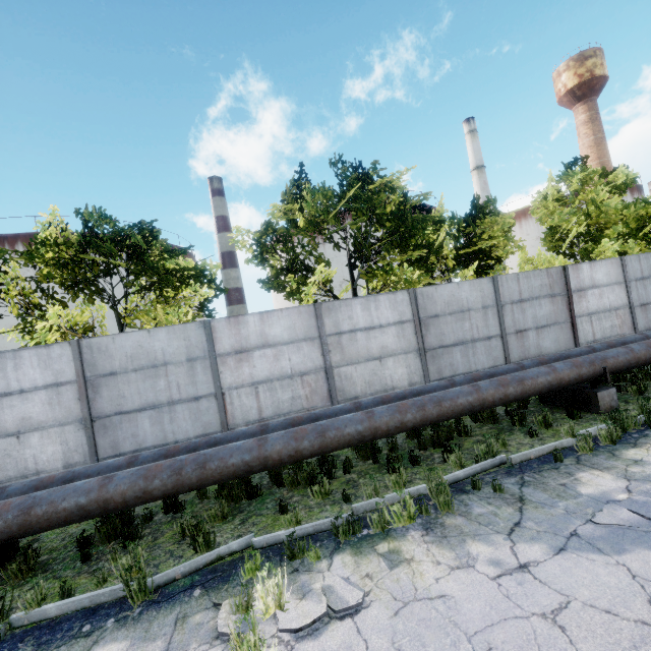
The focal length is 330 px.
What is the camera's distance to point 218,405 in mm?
8195

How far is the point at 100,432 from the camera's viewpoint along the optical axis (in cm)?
752

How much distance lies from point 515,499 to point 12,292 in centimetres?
1395

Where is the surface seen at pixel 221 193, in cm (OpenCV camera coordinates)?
(-2154, -2722, 6725)

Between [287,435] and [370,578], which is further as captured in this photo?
[287,435]

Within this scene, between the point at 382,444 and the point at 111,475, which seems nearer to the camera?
the point at 111,475

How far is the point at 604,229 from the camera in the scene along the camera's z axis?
14594 mm

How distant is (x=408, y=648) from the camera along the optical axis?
2912 mm

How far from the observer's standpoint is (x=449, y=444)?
6672mm

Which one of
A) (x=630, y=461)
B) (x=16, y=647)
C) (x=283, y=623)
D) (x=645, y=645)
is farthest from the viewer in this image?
(x=630, y=461)

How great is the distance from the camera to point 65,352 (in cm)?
742

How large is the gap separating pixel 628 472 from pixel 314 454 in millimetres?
4866

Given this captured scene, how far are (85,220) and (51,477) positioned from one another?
27.9 ft

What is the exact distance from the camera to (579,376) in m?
7.23

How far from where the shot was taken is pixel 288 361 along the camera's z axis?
8695 mm

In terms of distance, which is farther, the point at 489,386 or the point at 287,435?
the point at 489,386

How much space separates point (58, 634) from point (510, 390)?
788 centimetres

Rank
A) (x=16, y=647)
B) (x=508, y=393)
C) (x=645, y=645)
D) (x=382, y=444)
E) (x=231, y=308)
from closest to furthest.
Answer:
(x=645, y=645), (x=16, y=647), (x=508, y=393), (x=382, y=444), (x=231, y=308)

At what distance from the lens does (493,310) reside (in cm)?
1027

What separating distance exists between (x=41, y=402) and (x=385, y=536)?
25.5 ft

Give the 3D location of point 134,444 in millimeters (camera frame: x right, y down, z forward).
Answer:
(-4502, 2797, 7684)

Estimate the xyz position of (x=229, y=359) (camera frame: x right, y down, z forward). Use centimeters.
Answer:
(-246, 87, 833)

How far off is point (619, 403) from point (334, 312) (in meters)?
7.29
